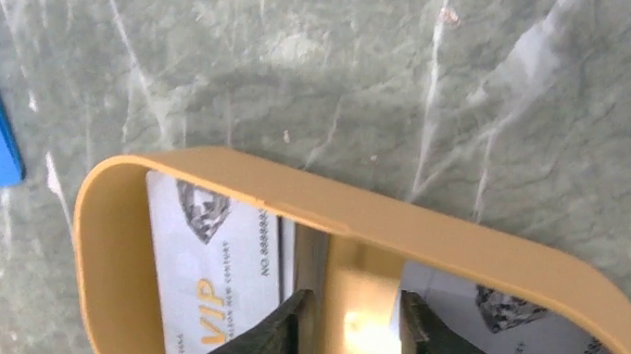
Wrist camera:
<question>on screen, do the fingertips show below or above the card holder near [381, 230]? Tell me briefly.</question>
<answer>The fingertips appear below the card holder near [381, 230] in the camera image.</answer>
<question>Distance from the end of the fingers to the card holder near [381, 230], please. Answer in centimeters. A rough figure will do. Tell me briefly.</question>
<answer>The card holder near [381, 230] lies roughly 4 cm from the fingertips.</answer>
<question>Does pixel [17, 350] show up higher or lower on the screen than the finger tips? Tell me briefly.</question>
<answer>In the picture, pixel [17, 350] appears lower than the finger tips.</answer>
